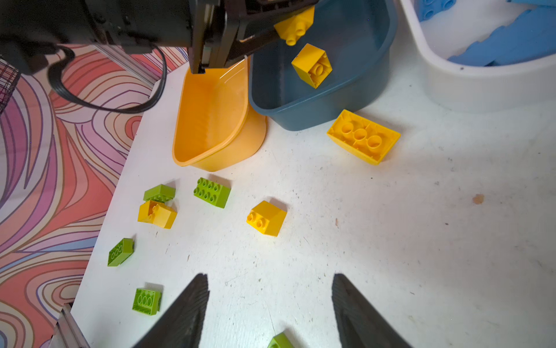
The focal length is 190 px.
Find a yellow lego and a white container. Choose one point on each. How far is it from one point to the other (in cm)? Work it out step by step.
Yellow lego: pixel (365, 138), depth ≈ 19.5 cm
White container: pixel (466, 88), depth ≈ 13.9 cm
Offset in the image plane ≈ 4.9 cm
Depth offset = 19.5 - 13.9 = 5.6 cm
Distance = √(offset in the image plane² + depth offset²) = √(4.9² + 5.6²) = 7.4 cm
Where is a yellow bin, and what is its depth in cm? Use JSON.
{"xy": [221, 129], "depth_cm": 37.6}
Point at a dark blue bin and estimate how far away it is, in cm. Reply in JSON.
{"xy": [352, 30], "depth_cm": 27.0}
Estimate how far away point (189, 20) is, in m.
0.130
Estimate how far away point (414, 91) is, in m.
0.201
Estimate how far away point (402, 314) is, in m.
0.156
